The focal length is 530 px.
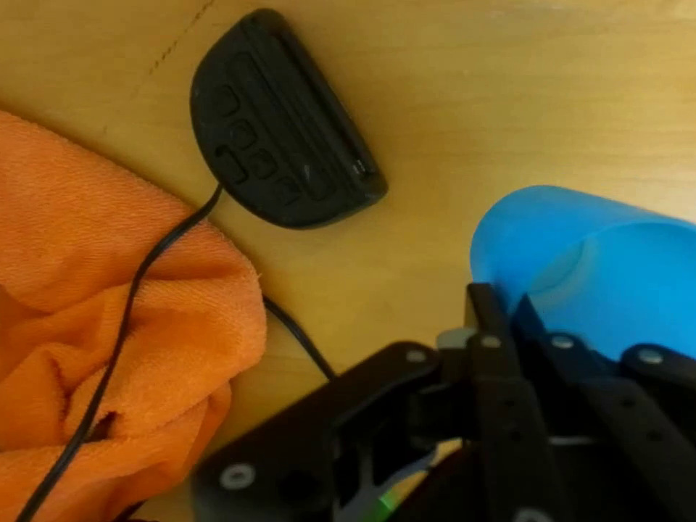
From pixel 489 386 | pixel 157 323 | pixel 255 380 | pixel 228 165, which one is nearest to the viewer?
pixel 489 386

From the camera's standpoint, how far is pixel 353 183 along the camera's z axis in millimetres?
242

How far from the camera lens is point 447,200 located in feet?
0.909

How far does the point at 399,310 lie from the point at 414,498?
0.711 feet

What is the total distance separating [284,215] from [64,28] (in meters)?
0.148

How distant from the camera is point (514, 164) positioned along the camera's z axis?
10.53 inches

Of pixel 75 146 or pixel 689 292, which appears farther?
pixel 75 146

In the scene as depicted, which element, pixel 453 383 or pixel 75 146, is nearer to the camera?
pixel 453 383

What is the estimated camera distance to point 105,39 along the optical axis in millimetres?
278

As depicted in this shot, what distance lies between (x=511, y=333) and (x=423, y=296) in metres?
0.157

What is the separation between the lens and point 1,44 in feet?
0.939

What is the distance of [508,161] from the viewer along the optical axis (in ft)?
0.877

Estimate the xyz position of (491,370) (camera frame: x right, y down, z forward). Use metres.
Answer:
(0.030, 0.023, 0.109)

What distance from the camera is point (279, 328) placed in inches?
12.27

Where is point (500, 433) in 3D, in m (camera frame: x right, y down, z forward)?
(0.025, 0.029, 0.086)

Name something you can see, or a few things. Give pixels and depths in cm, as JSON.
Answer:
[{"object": "blue cup", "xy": [668, 283], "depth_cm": 17.2}]

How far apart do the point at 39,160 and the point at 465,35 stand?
0.218 meters

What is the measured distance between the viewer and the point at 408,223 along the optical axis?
0.930 feet
